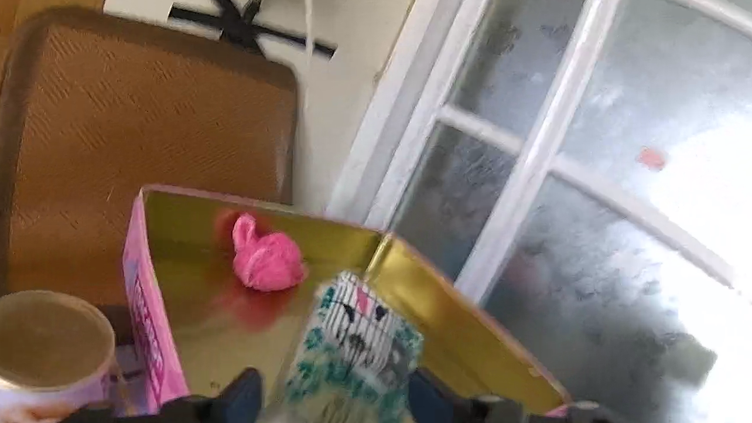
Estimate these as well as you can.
The open pink box at (x=156, y=343) or the pink soft ball at (x=267, y=261), which one's closer? Answer in a sentence. Of the pink soft ball at (x=267, y=261) and the open pink box at (x=156, y=343), nearest the camera position is the open pink box.
Estimate the pink soft ball at (x=267, y=261)'s real width, not how big it looks in the image. Answer in cm. A rough figure will do. Answer in a sentence. The pink soft ball at (x=267, y=261) is approximately 8 cm in width.
Report the point-to-point distance between the gold lid at (x=39, y=360) and the open pink box at (x=156, y=343). Answer in cm. A rough figure will do. Reply in plain English. Straight-line distance, the gold lid at (x=39, y=360) to the open pink box at (x=156, y=343): 7 cm.
